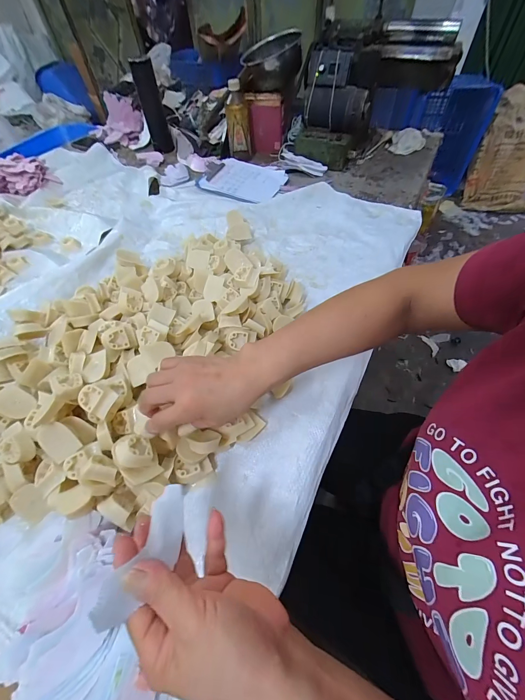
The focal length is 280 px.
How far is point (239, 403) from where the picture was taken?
0.306 meters

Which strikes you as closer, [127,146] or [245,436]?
[245,436]

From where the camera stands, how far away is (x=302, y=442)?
0.383 m

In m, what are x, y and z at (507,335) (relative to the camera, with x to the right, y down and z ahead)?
(0.178, -0.011, 0.205)

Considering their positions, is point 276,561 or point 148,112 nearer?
point 276,561

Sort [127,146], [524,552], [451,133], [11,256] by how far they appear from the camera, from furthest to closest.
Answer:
[451,133], [127,146], [11,256], [524,552]

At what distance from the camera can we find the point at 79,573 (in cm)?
27.3

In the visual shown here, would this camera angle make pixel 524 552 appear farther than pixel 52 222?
No

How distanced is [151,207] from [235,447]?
611 millimetres

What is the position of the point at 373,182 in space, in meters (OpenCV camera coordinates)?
(0.304, -0.458, 0.772)

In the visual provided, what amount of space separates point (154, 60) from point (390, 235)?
3.755 feet

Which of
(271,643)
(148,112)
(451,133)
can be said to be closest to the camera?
(271,643)

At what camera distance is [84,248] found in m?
0.651

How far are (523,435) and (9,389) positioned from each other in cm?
52.4

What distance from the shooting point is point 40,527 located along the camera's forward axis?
344mm

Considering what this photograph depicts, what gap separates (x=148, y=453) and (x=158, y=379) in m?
0.092

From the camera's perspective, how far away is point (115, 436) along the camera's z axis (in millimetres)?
379

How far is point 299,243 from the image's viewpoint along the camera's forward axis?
0.631 m

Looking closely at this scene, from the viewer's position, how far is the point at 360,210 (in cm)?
67.9

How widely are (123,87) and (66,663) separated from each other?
1.411 m

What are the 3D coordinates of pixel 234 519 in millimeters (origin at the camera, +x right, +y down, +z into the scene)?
(-34, 204, 339)

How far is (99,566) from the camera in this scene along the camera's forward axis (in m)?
0.261

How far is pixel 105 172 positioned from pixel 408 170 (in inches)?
34.73
